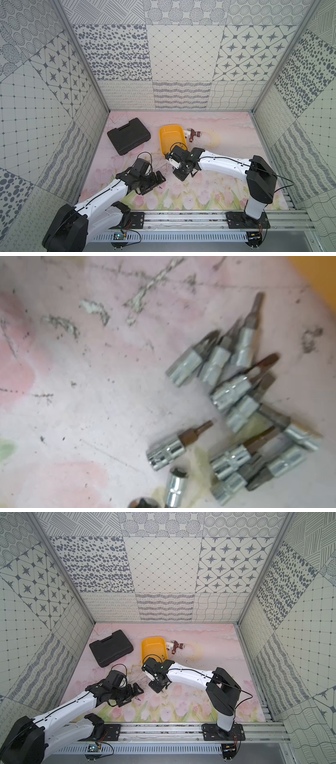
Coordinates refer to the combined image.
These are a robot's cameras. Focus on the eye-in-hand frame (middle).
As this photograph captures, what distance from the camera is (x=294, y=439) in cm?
14.6

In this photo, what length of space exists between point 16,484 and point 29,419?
0.128 feet

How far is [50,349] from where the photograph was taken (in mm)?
144

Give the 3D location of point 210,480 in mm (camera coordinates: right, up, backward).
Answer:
(23, -52, -156)

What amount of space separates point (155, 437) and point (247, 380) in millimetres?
56

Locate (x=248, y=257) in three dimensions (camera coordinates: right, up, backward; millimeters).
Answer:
(38, 56, -141)

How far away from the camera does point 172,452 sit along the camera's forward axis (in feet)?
0.469

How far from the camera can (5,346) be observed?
0.143m

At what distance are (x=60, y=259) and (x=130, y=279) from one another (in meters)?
0.037

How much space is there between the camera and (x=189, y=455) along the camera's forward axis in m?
0.154

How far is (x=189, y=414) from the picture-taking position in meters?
0.151

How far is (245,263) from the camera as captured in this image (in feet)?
0.463

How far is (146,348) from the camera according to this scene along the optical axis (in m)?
0.145

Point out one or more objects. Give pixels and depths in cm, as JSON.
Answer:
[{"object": "desktop", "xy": [49, 478], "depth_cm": 15.4}]

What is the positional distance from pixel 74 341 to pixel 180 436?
7.3 cm
